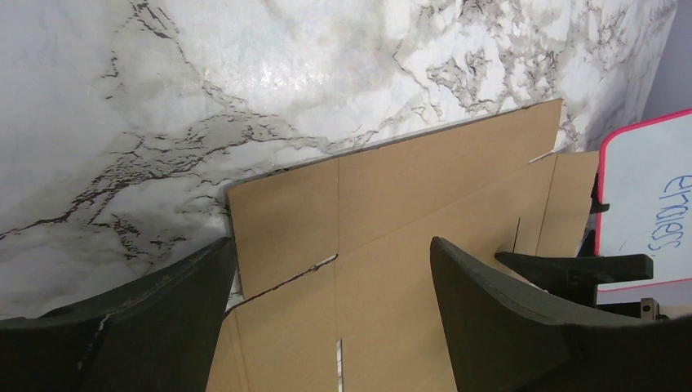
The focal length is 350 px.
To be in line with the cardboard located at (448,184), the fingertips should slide 81 millimeters right.
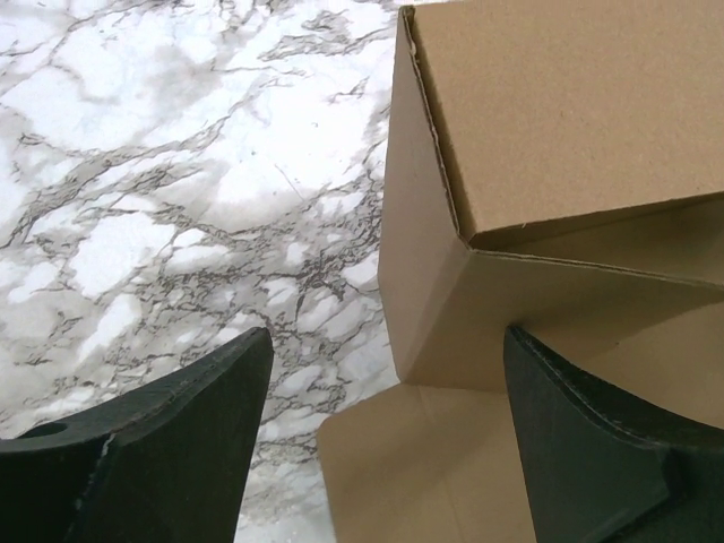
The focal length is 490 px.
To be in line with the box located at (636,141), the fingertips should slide 56 millimeters right.
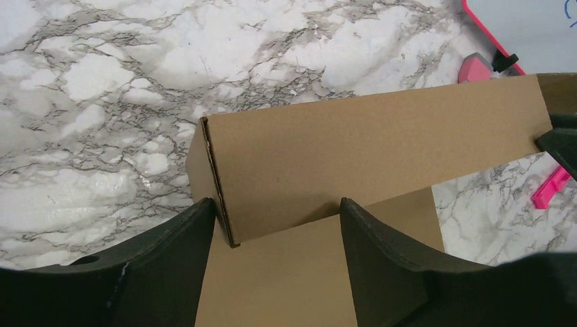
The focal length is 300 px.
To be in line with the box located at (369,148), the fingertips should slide 52 millimeters right.
